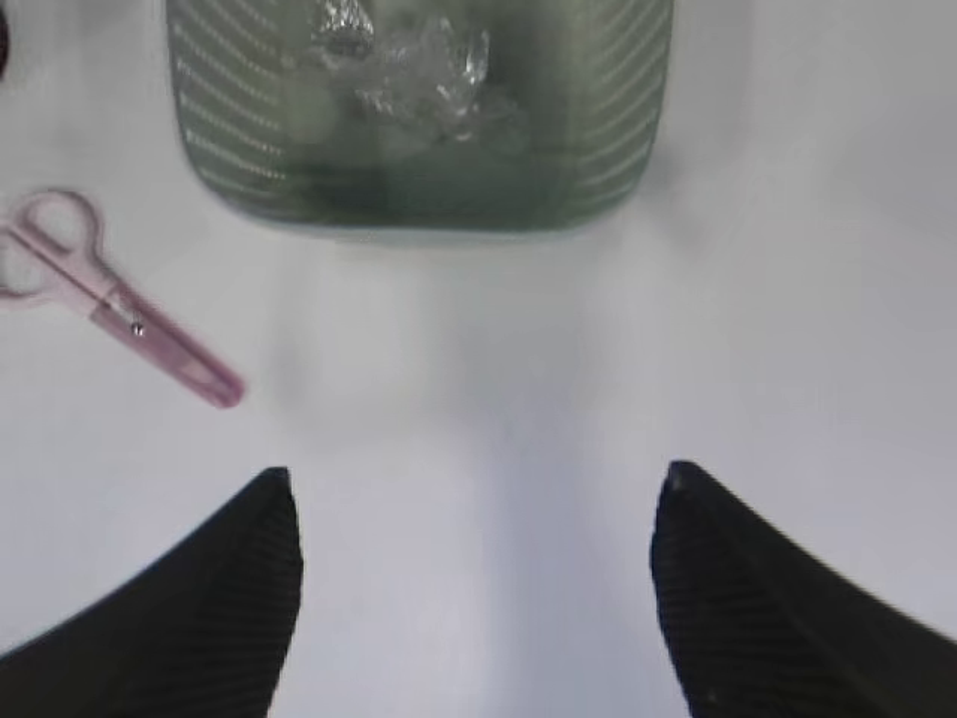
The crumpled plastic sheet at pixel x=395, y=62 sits 24 cm from the gripper's fingertips.
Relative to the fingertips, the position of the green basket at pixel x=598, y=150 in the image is higher.
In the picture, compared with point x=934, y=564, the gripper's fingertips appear higher.
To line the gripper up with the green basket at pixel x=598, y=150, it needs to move 5 cm right.
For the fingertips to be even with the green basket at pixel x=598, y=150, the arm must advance 18 cm.
